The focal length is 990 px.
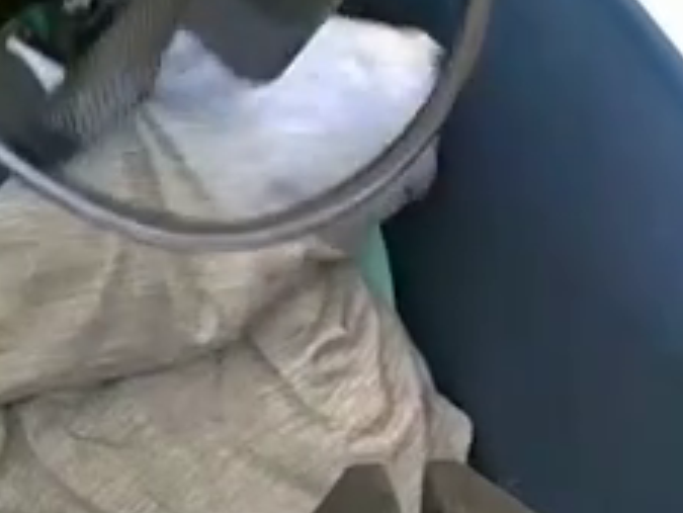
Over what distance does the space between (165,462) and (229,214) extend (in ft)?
0.315

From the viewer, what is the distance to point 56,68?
0.268 meters

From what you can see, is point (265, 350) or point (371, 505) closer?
point (371, 505)

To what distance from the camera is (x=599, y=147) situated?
288mm

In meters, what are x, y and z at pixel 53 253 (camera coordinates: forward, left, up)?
(0.333, 0.098, 0.001)

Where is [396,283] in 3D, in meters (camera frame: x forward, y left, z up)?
(0.421, -0.023, -0.012)

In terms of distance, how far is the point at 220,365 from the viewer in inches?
14.61

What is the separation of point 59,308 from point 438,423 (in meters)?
0.152

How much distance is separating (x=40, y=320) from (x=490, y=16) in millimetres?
180

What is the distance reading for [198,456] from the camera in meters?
0.363

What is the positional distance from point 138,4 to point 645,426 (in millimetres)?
183

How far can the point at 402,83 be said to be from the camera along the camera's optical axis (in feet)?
1.126

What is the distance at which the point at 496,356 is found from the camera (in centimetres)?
36.1

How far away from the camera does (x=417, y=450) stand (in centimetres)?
37.9

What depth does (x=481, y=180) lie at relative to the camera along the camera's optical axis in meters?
0.350

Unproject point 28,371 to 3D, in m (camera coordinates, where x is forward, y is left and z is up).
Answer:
(0.339, 0.110, -0.041)

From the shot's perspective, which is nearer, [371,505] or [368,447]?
[371,505]

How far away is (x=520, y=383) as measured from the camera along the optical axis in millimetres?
348

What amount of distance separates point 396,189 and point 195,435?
0.120 metres

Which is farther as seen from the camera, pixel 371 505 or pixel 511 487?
pixel 511 487

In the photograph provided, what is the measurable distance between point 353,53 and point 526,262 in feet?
0.301
